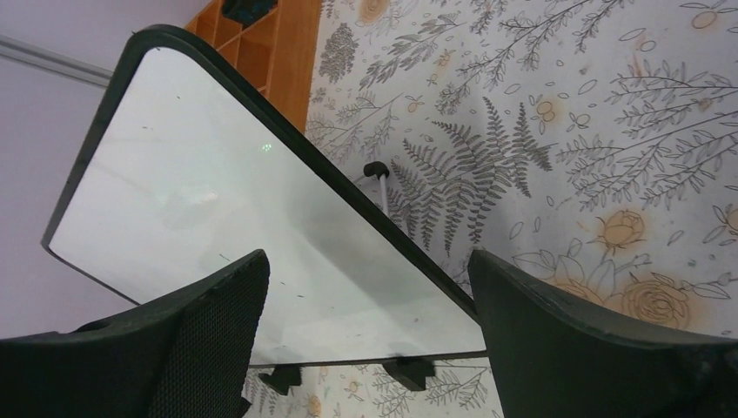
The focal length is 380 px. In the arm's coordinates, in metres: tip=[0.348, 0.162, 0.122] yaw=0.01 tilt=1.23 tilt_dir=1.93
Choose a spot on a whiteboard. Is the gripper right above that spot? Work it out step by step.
Whiteboard: at (196, 192)
Going straight down, the gripper lands at: (396, 261)
Gap right in the picture ≈ -0.065 m
Gap up in the picture ≈ 0.032 m
Picture right, in the arm's axes = (cos(yaw), sin(yaw)) = (cos(0.01), sin(0.01)) = (1.000, 0.010)
Picture up, in the arm's axes = (-sin(yaw), cos(yaw)) = (-0.010, 1.000)
Move = gap right * picture right + gap up * picture up = -0.065 * (1.000, 0.010) + 0.032 * (-0.010, 1.000) = (-0.065, 0.031) m
New position = tip + move = (0.348, 0.162) + (-0.065, 0.031) = (0.283, 0.193) m
Distance to move = sqrt((-0.065)^2 + 0.031^2) = 0.072 m
Lined up (within 0.02 m)? 0.072 >= 0.02, so no
